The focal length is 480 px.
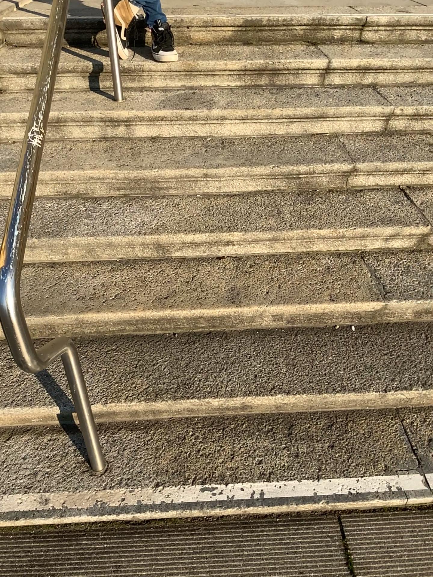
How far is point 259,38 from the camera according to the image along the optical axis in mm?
2604

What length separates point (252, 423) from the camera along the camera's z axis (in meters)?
1.67

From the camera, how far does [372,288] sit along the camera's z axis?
1.85 m

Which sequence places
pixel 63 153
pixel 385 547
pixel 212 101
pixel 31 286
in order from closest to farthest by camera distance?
pixel 385 547
pixel 31 286
pixel 63 153
pixel 212 101

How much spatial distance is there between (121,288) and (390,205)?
3.97ft

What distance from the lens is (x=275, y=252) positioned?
199 centimetres

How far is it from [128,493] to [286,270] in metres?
1.01

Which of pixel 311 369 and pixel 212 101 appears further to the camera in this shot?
pixel 212 101

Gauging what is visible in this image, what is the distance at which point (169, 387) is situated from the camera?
1.62 metres

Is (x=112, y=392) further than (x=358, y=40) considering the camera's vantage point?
No

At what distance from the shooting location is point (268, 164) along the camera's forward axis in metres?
2.14

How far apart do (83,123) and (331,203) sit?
1.22m

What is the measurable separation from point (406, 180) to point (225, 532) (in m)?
1.64

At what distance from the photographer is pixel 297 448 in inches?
62.7

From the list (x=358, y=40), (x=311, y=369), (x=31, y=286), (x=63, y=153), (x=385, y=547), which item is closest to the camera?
(x=385, y=547)

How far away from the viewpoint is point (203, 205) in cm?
208

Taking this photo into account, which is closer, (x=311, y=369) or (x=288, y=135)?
(x=311, y=369)

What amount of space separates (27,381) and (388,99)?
2.11 metres

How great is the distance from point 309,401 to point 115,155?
1.36 m

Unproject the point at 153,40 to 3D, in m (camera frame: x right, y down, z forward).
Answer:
(-0.31, -1.21, 2.40)

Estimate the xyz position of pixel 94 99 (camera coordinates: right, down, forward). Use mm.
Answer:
(-583, -884, 2305)

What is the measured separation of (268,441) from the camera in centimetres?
161

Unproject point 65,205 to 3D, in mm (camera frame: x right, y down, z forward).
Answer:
(-642, -330, 2043)
